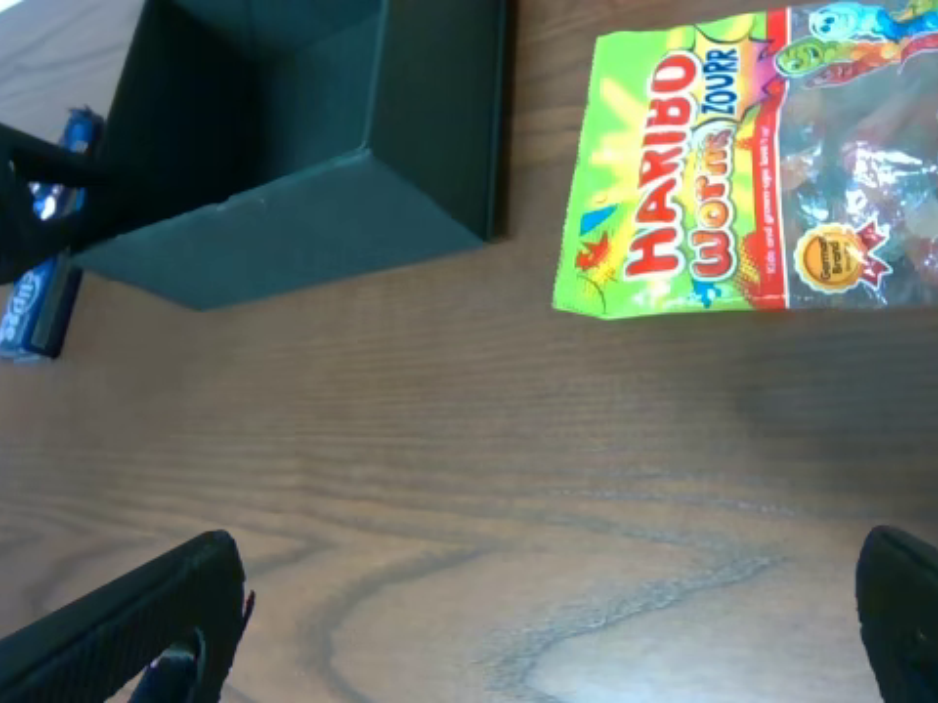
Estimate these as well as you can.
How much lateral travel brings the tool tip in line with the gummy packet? right by 0.108m
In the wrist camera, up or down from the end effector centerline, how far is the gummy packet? up by 0.040m
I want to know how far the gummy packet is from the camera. around 0.223m
